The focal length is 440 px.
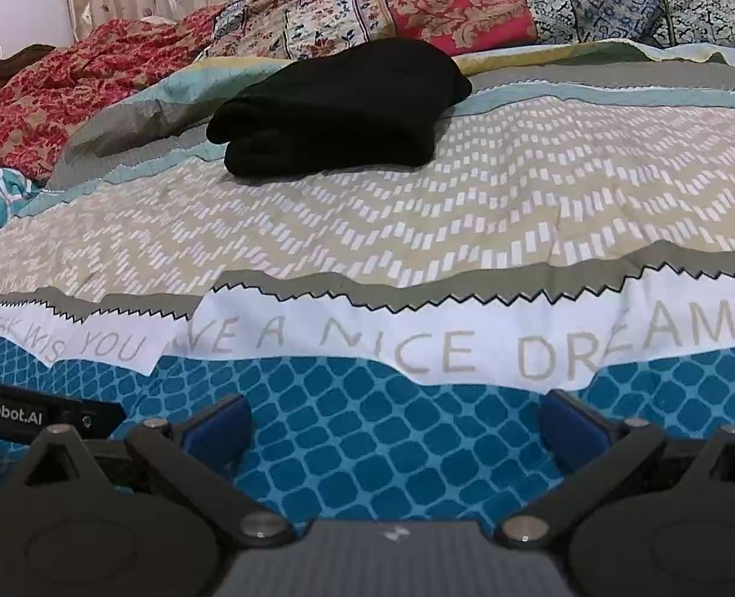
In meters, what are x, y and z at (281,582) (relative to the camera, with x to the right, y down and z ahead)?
(-0.011, 0.035, 0.046)

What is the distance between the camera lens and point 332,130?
325mm

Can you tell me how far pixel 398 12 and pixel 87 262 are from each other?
552 millimetres

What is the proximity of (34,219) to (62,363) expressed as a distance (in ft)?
1.672

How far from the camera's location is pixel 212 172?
0.432 m

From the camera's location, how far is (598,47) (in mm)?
485

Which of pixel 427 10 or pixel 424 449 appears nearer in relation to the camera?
pixel 424 449

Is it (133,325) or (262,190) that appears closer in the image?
(133,325)

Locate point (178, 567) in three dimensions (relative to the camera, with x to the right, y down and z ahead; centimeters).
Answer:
(-2.4, 3.4, 4.5)

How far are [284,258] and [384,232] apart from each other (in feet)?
0.186

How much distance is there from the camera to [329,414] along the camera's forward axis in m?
0.136

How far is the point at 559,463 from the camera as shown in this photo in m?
0.110

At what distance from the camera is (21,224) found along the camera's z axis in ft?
1.829

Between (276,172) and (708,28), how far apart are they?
2.452ft

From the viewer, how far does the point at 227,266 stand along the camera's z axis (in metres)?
0.262

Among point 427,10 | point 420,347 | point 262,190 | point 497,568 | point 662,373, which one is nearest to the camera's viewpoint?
point 497,568

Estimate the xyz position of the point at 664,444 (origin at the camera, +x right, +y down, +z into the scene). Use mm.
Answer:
(60, 30, 72)

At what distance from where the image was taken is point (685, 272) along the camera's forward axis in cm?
14.2

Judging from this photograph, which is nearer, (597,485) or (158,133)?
(597,485)

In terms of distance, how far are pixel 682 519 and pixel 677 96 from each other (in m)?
0.477

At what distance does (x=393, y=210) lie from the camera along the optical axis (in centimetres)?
26.3

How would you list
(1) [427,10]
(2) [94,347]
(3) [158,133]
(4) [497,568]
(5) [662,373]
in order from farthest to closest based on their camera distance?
(3) [158,133] → (1) [427,10] → (2) [94,347] → (5) [662,373] → (4) [497,568]

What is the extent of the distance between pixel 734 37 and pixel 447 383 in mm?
812
